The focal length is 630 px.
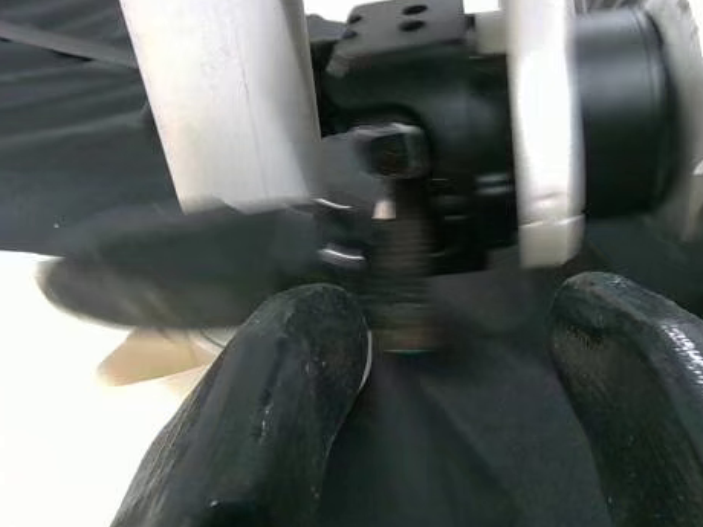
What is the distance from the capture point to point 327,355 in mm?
88

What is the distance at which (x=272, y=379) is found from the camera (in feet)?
0.226

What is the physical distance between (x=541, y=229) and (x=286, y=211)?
1.81 inches

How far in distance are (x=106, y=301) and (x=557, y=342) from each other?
8.1 cm

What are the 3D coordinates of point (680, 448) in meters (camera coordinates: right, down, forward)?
(0.032, 0.018, 0.059)

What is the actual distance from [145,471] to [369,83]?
0.074 metres

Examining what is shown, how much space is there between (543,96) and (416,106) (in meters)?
0.022

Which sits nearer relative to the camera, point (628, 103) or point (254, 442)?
point (254, 442)

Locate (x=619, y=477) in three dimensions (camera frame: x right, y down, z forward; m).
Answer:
(0.032, 0.026, 0.072)

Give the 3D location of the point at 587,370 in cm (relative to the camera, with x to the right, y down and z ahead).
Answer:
(3.4, 1.5, 8.6)

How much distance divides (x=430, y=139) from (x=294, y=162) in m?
0.027

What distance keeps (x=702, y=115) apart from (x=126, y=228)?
10.4 centimetres

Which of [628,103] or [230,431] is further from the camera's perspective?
[628,103]

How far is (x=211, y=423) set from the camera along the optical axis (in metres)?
0.064

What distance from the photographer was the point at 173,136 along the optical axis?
12.4 centimetres

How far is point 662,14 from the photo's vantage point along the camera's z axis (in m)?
0.103

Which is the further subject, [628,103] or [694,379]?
[628,103]

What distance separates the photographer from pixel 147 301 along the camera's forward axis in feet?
0.379

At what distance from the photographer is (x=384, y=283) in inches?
4.60

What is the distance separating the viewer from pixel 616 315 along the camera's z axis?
0.077 m

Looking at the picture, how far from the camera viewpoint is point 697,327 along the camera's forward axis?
0.069 m
